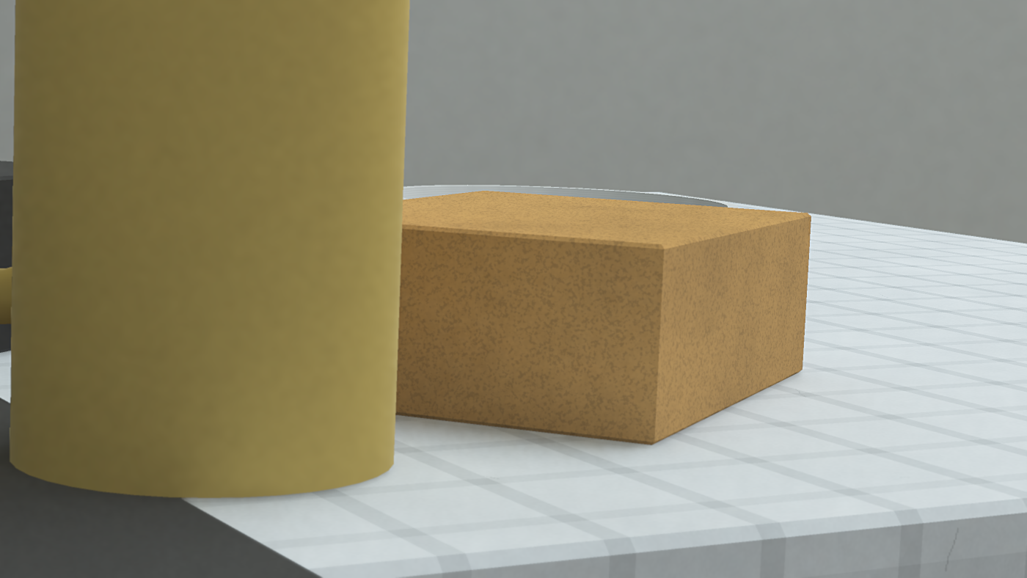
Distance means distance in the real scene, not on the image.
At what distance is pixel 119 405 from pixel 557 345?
0.322 feet

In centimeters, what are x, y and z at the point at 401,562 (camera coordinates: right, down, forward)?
(-1.6, 3.9, 28.9)

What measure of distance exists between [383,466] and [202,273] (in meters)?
0.051

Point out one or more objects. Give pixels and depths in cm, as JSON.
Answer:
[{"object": "box", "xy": [595, 311], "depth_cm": 38.4}]

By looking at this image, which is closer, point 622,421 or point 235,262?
point 235,262

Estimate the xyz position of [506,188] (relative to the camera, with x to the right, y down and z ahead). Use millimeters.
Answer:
(-2, -31, 621)

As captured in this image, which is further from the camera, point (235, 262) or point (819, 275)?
point (819, 275)

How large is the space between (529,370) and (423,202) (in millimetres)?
81

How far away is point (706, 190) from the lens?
3.607m

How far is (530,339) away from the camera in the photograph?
1.280 ft

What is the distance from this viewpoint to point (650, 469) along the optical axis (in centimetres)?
36.0

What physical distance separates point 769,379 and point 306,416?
157 mm

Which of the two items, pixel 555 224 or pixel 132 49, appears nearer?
pixel 132 49

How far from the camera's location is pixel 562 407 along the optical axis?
0.389 metres

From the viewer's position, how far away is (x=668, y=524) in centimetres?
31.8

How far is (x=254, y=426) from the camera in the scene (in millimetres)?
323

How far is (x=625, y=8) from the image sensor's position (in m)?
3.570

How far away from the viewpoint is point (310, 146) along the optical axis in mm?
322
